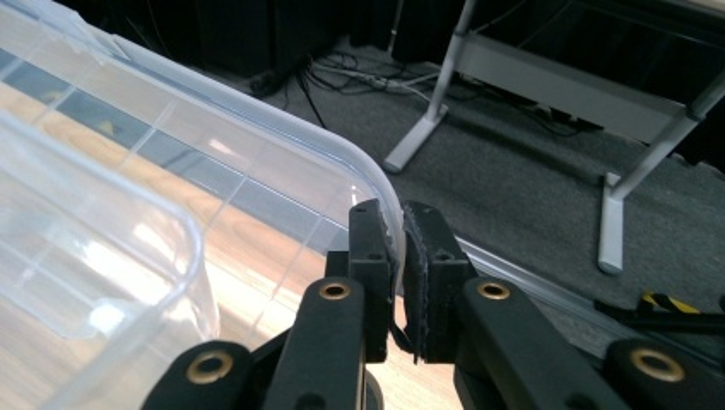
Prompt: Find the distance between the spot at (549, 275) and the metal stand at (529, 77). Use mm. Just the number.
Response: 678

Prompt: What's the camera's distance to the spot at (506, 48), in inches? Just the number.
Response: 50.3

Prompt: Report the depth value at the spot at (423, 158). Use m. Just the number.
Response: 1.423

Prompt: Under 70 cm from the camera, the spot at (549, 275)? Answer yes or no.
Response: No

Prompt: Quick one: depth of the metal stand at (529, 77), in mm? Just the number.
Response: 1288

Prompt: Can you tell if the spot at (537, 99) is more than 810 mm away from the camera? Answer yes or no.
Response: Yes

